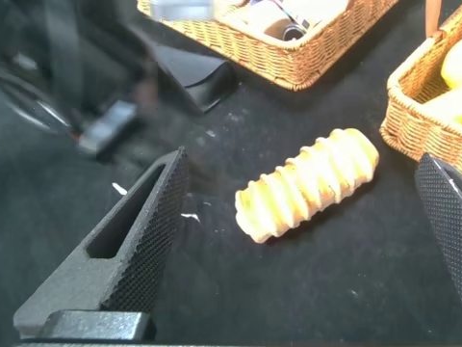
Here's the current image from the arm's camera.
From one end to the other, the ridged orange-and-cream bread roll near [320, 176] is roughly 146 millimetres.
